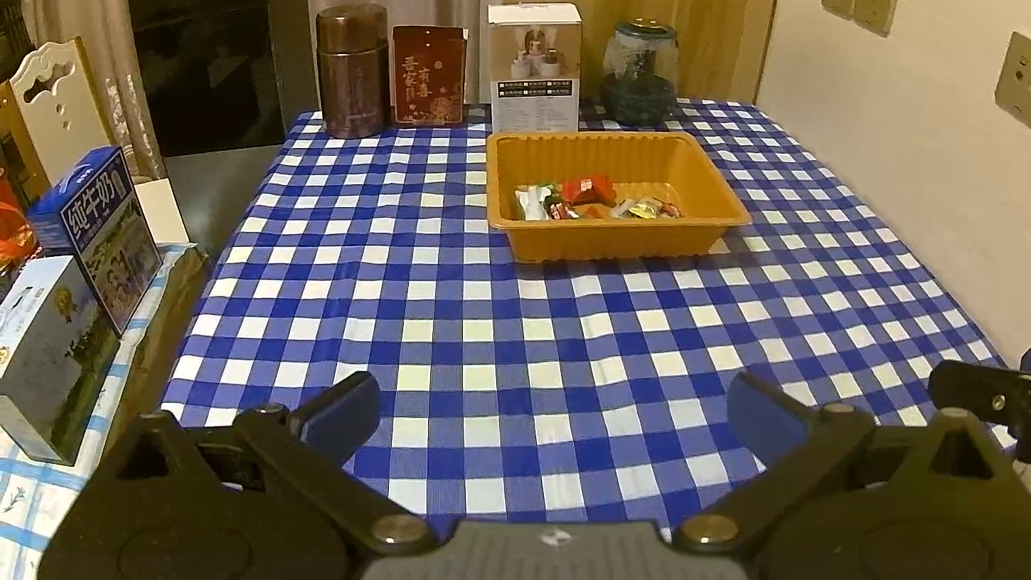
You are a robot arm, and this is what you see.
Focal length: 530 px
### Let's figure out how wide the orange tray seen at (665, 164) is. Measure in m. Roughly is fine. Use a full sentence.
Width-wise, the orange tray seen at (665, 164) comes in at 0.27 metres.

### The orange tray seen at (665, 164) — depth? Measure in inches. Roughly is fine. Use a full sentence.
Relative to the camera, the orange tray seen at (665, 164) sits at a depth of 27 inches.

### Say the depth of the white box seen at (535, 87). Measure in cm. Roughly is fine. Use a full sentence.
The depth of the white box seen at (535, 87) is 76 centimetres.

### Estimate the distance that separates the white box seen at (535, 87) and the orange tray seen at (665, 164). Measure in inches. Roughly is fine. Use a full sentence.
The white box seen at (535, 87) and the orange tray seen at (665, 164) sit about 9 inches from each other.

